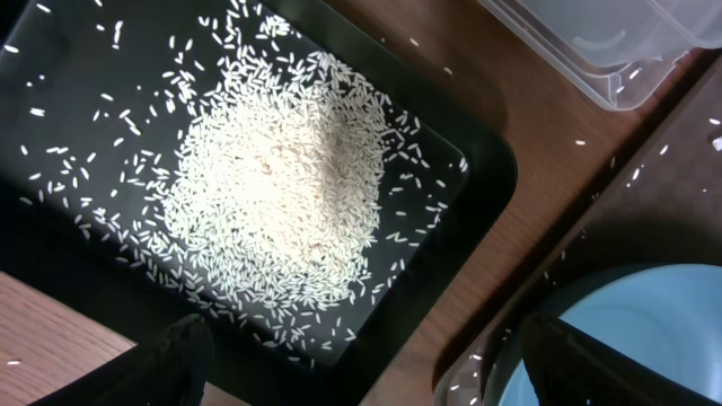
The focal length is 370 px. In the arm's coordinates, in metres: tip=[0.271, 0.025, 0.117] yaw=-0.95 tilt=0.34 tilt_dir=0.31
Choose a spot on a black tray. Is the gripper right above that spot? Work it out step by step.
Black tray: at (63, 264)
Where the gripper would land: (339, 233)
Error right in the image ≈ -0.146 m
Error up in the image ≈ -0.012 m
Image right, in the arm's axes = (cos(yaw), sin(yaw)) = (cos(-0.95), sin(-0.95)) = (0.582, -0.813)
Image up, in the arm's axes = (-sin(yaw), cos(yaw)) = (0.813, 0.582)
Move = error right × image right + error up × image up = -0.146 × (0.582, -0.813) + (-0.012) × (0.813, 0.582) = (-0.095, 0.112) m
Target = tip + move = (0.271, 0.025) + (-0.095, 0.112) = (0.176, 0.137) m
Distance to move = √((-0.095)² + 0.112²) = 0.147 m
Lined up (within 0.02 m)? 0.147 ≥ 0.02, so no
